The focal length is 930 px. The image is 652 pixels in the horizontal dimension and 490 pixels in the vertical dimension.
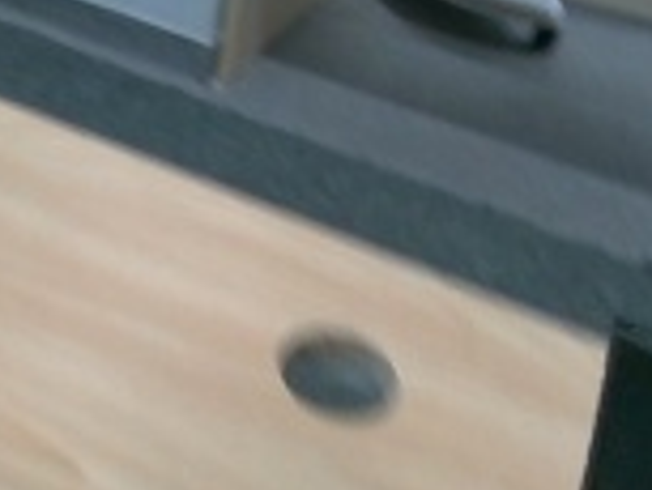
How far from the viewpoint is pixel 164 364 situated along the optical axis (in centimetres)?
38.2

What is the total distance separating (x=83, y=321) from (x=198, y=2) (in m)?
1.321

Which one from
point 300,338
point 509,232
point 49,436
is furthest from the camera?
point 509,232

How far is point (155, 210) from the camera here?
17.93 inches

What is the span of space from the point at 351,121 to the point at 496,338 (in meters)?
1.276

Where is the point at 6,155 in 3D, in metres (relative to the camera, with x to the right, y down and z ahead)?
(-0.165, -0.048, 0.464)

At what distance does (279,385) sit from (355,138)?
128.1 cm

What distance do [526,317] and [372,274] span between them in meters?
0.070

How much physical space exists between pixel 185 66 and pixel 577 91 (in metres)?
0.734

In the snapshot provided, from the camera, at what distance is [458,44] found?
196.7 centimetres

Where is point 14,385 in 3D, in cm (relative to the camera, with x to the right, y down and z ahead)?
(-12.3, 5.6, 35.4)

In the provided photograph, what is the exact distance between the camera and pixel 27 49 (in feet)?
5.500

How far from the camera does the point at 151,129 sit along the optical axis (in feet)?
5.100

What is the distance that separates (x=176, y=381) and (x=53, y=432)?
0.186 ft

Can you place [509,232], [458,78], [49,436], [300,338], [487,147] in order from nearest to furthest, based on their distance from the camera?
[49,436] < [300,338] < [509,232] < [487,147] < [458,78]

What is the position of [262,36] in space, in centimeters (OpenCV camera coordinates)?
(-12.5, -39.2, 178.7)

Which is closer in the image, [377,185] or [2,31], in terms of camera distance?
[377,185]

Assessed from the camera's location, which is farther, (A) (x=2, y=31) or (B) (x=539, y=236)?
(A) (x=2, y=31)

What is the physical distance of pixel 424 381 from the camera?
1.335ft

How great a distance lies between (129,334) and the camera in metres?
0.390

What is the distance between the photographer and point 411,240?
146.6cm

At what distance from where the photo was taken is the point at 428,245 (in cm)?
146.8

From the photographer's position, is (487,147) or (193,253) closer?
(193,253)
